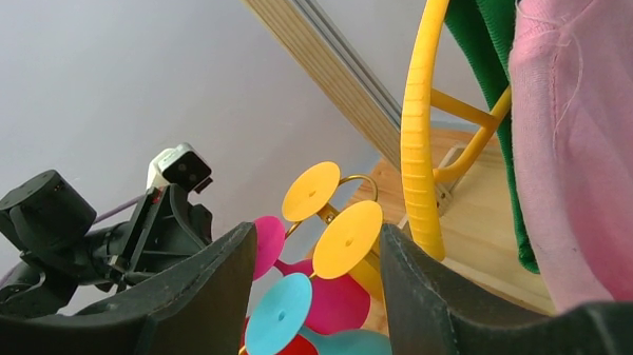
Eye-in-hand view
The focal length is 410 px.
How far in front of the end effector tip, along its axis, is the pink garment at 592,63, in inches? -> roughly 2.0 inches
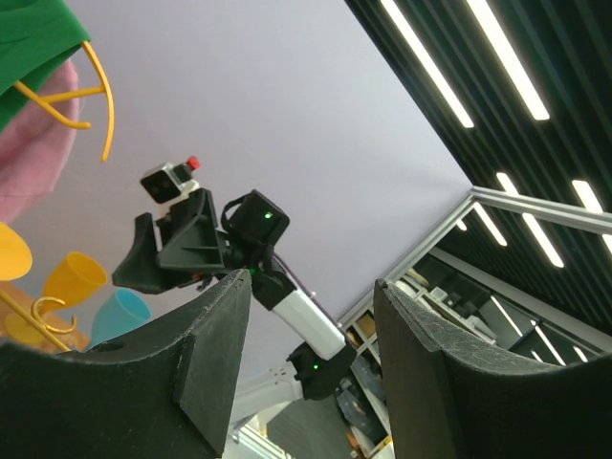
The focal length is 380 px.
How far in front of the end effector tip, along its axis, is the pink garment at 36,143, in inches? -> roughly 8.8 inches
